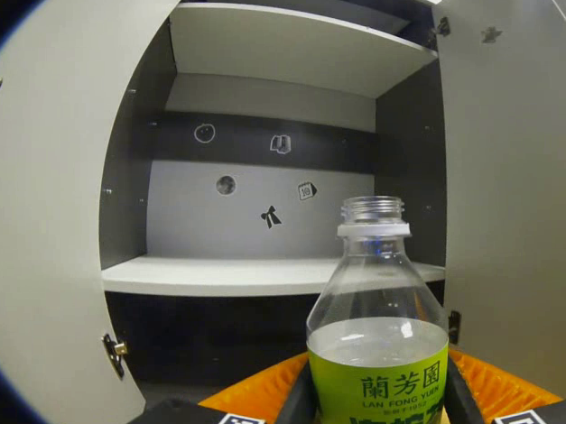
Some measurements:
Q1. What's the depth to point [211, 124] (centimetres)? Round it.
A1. 58 cm.

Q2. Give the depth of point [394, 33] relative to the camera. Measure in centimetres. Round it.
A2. 56 cm.

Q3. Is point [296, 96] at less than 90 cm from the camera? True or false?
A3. True.

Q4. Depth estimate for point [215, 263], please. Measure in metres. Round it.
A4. 0.48 m.

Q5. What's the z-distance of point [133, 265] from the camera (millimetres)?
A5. 392 mm.

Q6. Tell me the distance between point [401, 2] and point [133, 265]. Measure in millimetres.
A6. 746 mm.

